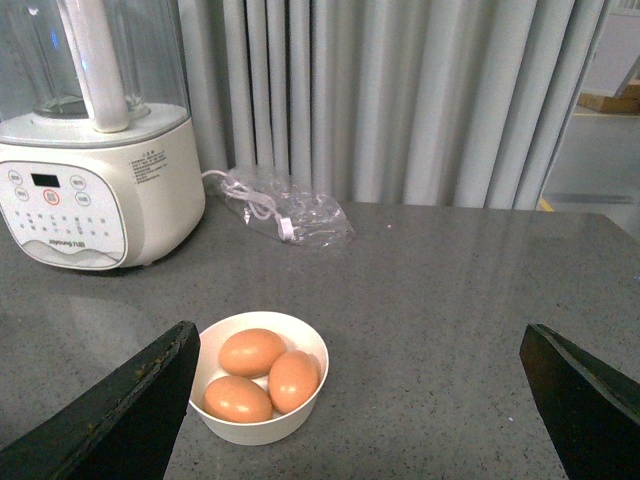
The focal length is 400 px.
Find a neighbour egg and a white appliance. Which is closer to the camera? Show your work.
Neighbour egg: pixel (234, 399), depth: about 29.8 cm
White appliance: pixel (103, 192), depth: about 42.2 cm
Depths: 29.8 < 42.2
Closer to the camera: neighbour egg
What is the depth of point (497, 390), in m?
0.36
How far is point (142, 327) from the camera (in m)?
0.42
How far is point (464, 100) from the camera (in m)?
0.64
